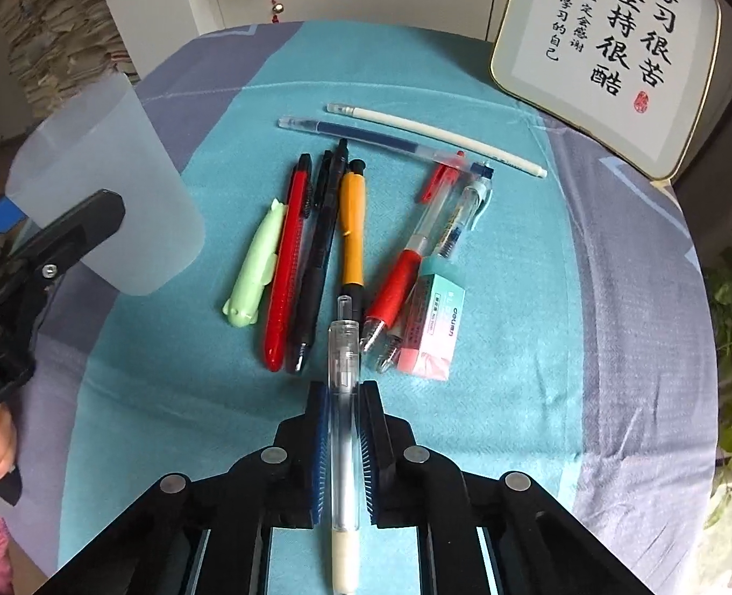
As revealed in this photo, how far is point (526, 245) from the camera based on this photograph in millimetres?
166

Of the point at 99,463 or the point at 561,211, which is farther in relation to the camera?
the point at 561,211

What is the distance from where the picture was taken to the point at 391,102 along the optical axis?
0.216 meters

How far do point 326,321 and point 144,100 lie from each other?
0.314 m

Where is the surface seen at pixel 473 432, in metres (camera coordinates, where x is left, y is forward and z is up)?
(-0.046, 0.125, -0.056)

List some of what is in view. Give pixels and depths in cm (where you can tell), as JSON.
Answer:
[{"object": "red pen", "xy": [286, 271], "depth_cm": 14.6}, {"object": "clear pen", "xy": [343, 363]}, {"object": "eraser", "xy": [431, 325], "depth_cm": 12.7}, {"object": "blue pen", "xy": [377, 140], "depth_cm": 18.6}, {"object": "framed calligraphy board", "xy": [609, 40]}, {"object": "orange pen", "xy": [352, 228], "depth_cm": 15.9}]

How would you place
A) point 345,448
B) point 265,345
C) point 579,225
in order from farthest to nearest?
point 579,225, point 265,345, point 345,448

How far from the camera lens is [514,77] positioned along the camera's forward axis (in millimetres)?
218

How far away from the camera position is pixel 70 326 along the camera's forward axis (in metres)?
0.140

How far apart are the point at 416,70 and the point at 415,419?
275mm

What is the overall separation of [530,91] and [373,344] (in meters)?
0.253

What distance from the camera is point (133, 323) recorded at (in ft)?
0.470

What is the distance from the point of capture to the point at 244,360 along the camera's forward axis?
0.452 feet

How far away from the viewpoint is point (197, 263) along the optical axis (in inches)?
6.25

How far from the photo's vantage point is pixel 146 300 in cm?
14.9

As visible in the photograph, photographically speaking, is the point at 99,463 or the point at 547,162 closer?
the point at 99,463

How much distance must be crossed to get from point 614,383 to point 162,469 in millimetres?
225

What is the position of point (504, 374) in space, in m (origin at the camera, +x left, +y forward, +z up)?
(-0.062, 0.137, -0.034)
